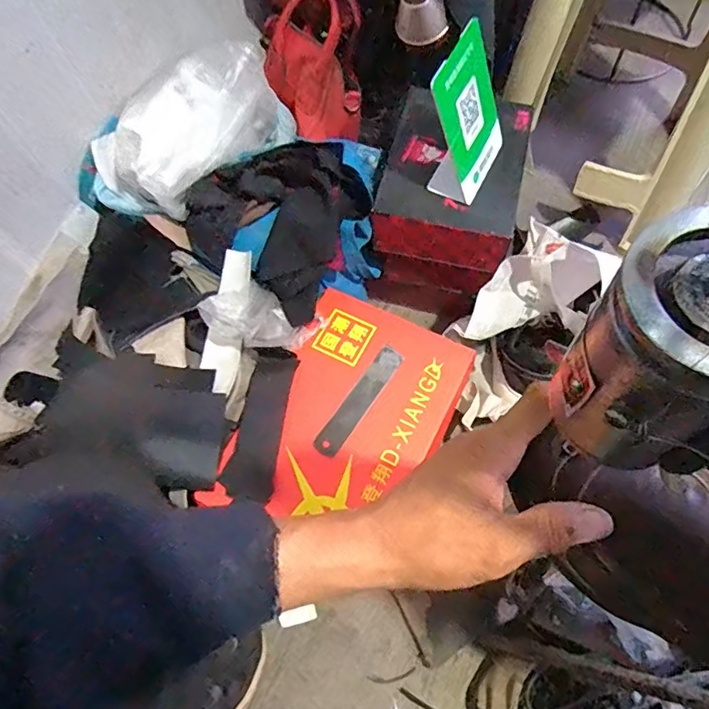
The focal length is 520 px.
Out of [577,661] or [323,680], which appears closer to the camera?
[577,661]

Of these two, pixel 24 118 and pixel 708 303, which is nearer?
pixel 708 303

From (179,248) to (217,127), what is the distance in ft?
0.54

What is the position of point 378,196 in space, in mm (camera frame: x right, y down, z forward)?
(29, -190, 632)

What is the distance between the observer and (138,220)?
72.1 cm

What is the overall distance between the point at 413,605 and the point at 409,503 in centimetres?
44.1

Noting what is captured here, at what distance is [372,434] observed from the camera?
640mm

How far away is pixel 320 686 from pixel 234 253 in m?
0.54

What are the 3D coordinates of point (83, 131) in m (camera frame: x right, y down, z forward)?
(-0.350, -0.289, 0.706)

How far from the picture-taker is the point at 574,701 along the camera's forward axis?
55.4cm

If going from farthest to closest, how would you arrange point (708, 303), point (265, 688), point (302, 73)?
point (302, 73), point (265, 688), point (708, 303)

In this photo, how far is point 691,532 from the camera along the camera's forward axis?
28.8 centimetres

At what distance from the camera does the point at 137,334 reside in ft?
2.31

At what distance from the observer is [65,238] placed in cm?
71.5

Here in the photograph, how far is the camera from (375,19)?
2.521ft

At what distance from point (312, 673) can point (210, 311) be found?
17.80 inches

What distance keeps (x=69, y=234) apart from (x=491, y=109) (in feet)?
1.84

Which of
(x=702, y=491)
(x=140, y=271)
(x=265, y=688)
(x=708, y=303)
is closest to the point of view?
(x=708, y=303)

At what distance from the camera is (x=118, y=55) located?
0.69 metres

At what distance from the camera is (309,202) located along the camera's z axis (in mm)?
668

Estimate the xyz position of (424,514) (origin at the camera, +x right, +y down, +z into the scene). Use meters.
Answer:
(0.037, 0.084, 0.274)

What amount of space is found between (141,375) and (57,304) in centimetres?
15.8

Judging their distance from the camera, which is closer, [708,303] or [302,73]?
[708,303]
